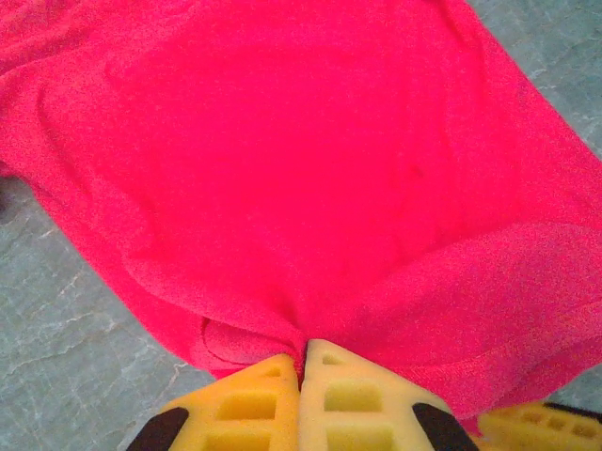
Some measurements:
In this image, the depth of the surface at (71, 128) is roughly 30.0 cm.
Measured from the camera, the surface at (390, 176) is 29.0 cm away.
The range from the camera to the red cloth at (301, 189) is 28.8 cm.
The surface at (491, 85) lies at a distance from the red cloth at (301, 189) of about 17.6 cm.
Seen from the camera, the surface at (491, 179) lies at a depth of 28.8 cm.
